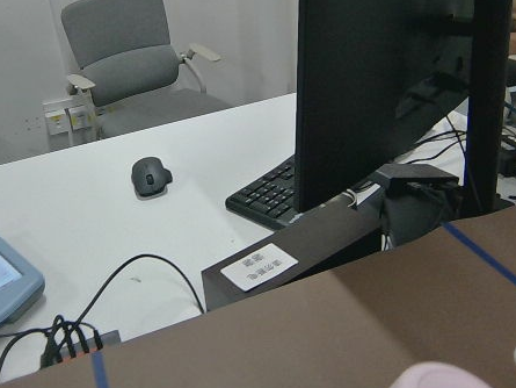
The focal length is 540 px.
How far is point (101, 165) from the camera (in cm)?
105.8
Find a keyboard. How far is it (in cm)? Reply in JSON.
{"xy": [263, 201], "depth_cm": 84.9}
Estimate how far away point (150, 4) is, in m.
2.230
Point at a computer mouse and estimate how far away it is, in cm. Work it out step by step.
Pixel: (150, 177)
Opposite edges: (132, 182), (168, 170)
Size in the image = sqrt((168 - 132)^2 + (182 - 170)^2) = 38 px
Real size: about 6.7 cm
Distance from the camera = focal length * real size / size in the image = 540 * 6.7 / 38 = 95.2 cm
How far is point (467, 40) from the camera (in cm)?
75.5
